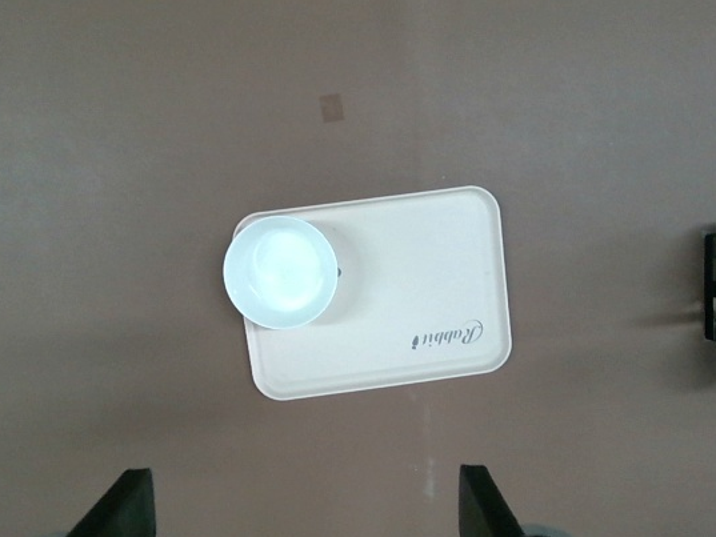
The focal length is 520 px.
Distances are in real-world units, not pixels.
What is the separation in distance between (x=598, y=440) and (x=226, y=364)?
0.46 metres

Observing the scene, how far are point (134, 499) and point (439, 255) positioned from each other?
1.640 feet

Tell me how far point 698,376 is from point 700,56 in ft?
1.24

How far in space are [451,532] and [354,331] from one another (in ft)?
0.93

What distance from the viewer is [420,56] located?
582mm

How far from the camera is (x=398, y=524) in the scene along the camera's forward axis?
0.63 m

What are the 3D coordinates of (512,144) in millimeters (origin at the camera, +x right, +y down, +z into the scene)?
(176, -141, 598)

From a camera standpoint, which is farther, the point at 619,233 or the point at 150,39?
the point at 619,233

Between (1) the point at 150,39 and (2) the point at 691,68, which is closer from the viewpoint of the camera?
(1) the point at 150,39

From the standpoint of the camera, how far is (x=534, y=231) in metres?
0.61

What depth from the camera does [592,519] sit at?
2.120 feet

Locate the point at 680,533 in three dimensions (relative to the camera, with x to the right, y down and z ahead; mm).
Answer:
(410, 338, 656)

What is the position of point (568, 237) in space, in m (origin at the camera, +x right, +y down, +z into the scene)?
(0.247, -0.036, 0.613)

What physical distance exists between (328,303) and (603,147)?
366mm

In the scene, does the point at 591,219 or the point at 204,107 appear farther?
the point at 591,219

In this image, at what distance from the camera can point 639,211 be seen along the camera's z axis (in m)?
0.62

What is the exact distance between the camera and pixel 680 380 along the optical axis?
2.098ft

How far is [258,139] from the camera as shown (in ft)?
1.89

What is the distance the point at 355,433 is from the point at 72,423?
33.4cm

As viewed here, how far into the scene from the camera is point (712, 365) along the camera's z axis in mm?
641

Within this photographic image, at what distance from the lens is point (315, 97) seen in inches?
22.74
